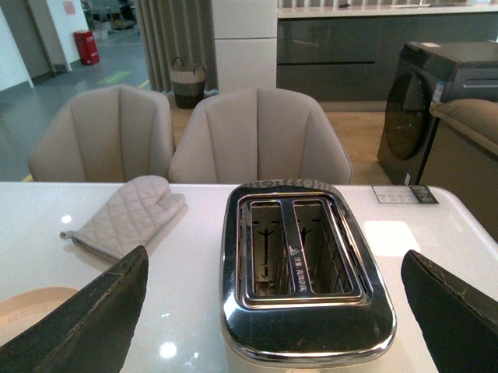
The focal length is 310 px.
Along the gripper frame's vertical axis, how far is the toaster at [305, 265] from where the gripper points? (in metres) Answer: down: 0.144
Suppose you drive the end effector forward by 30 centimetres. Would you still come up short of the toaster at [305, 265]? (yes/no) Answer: no
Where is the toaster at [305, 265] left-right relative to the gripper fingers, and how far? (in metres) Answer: right: 0.046
